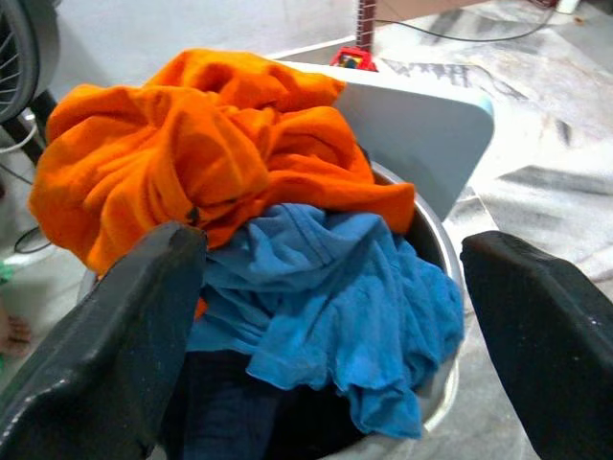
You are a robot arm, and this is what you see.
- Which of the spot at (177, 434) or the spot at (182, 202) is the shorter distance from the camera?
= spot at (182, 202)
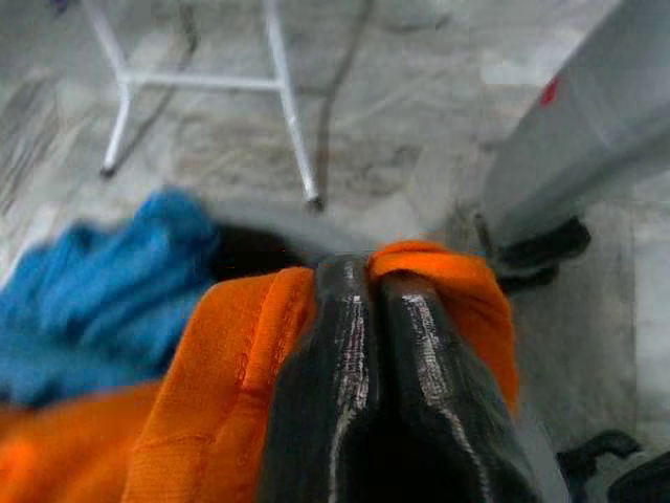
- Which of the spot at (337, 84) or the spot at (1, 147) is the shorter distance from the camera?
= spot at (337, 84)
